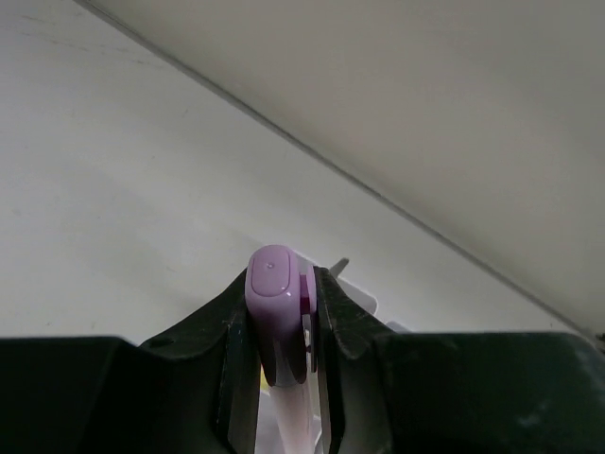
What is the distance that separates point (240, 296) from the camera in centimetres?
10.6

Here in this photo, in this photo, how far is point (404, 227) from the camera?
1.923ft

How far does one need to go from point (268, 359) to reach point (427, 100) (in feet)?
1.464

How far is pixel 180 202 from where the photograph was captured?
0.428 meters

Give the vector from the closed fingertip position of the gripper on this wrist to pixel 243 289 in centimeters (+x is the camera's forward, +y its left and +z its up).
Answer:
(-3.8, 1.3, -0.1)

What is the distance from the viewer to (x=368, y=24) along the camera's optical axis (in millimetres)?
433

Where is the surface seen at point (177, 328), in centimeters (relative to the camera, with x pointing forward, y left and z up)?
(8.5, 3.0, -2.2)

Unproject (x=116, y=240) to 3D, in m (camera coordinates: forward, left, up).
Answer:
(0.374, 0.192, -0.009)

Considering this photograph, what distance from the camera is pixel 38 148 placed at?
0.383 meters

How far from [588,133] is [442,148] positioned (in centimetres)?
16.6

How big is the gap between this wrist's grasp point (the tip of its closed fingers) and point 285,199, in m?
0.359

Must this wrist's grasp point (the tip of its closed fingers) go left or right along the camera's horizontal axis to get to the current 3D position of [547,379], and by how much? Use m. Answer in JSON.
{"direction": "right", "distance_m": 0.027}

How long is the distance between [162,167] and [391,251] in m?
0.334

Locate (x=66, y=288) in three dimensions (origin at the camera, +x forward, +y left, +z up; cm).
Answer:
(33.3, 21.7, -5.1)

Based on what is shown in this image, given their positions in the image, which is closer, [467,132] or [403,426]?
[403,426]

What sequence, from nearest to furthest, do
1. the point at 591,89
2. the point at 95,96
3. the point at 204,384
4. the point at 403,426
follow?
the point at 403,426 → the point at 204,384 → the point at 591,89 → the point at 95,96

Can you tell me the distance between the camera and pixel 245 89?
556 mm

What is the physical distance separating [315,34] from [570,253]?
504 millimetres

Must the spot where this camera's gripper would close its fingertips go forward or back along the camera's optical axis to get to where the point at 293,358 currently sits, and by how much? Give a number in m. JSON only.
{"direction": "back", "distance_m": 0.027}

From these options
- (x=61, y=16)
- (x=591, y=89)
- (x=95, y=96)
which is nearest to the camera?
(x=591, y=89)

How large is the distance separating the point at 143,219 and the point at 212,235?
75mm

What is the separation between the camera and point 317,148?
1.937ft

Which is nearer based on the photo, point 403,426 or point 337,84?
point 403,426

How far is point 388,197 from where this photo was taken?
611 mm

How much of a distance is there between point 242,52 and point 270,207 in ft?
0.737

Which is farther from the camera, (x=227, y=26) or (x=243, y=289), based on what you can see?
(x=227, y=26)

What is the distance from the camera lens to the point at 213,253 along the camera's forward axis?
0.417 metres
